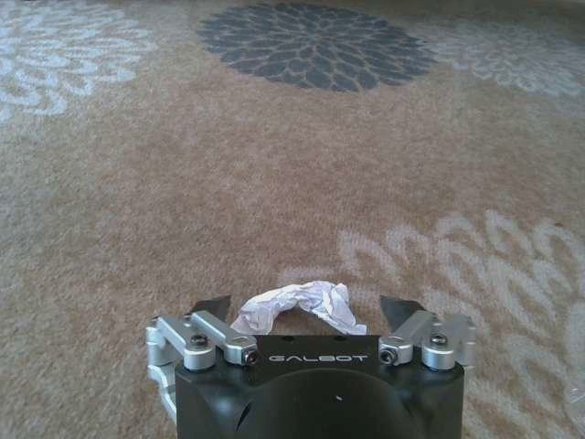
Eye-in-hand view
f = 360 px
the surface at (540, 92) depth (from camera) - 49.6 cm
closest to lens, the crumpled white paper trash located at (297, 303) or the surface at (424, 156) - the crumpled white paper trash located at (297, 303)
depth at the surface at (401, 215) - 30.0 cm
